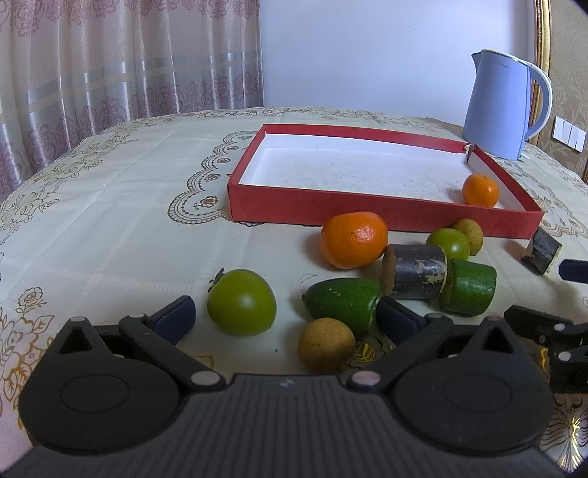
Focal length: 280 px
(1) For a robot that picked up the green tomato seen at (241, 301), which way would it carry it to reach the green fruit seen at (346, 299), left or right in the frame?
Solution: Right.
(2) if the fingers only open to 2 centimeters, is the green tomato seen at (241, 301) too wide for them? Answer yes or no.
Solution: Yes.
(3) From the green fruit seen at (346, 299), in which camera directions and by how much does the small round brownish-yellow fruit seen at (327, 342) lie? Left/right, up/down, forward/back please. (in centimetres)
Solution: Left 1.1 centimeters, down 1.5 centimeters, back 1.7 centimeters.
(4) to bring the small round brownish-yellow fruit seen at (327, 342) to the shallow red-walled cardboard tray seen at (297, 204), closer to camera or farther from camera?
Solution: Farther.
